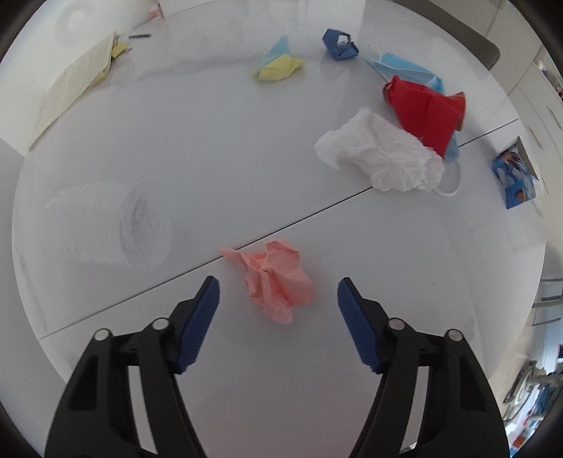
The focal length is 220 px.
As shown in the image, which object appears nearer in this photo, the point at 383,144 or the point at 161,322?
the point at 161,322

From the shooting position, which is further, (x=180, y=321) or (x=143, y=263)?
(x=143, y=263)

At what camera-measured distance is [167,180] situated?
0.504ft

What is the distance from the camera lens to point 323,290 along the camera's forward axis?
129 mm

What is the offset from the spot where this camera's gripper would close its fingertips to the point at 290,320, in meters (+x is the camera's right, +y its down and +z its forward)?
(0.007, 0.019, -0.012)

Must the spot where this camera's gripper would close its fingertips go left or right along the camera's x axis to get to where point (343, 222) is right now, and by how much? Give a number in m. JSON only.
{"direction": "right", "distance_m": 0.043}

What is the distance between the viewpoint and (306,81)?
0.588 ft

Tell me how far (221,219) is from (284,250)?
52 millimetres

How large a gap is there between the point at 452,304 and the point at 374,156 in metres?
0.131

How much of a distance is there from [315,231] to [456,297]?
132mm

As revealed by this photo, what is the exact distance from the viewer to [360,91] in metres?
0.175

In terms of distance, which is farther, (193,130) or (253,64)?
(253,64)

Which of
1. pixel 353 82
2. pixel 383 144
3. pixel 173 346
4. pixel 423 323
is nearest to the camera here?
pixel 173 346

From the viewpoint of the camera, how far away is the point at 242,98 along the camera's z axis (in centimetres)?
17.4

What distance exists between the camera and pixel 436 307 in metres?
0.121

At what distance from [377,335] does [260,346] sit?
0.080 m

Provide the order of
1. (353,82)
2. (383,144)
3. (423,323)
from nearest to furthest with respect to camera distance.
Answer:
(423,323) < (383,144) < (353,82)

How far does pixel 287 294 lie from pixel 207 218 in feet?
0.246

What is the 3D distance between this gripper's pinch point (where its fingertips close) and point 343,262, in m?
0.043

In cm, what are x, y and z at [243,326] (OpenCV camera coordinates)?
(-2.3, 6.2, 12.4)

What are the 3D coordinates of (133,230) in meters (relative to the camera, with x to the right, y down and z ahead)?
(-0.117, 0.002, 0.143)

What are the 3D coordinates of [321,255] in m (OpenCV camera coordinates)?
(0.027, 0.018, 0.135)

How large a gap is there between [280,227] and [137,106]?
230mm

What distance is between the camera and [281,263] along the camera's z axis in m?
0.116

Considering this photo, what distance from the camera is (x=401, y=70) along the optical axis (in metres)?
0.165

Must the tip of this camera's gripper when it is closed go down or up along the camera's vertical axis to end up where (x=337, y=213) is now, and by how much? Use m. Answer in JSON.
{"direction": "up", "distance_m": 0.045}

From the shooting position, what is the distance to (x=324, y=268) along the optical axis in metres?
0.133
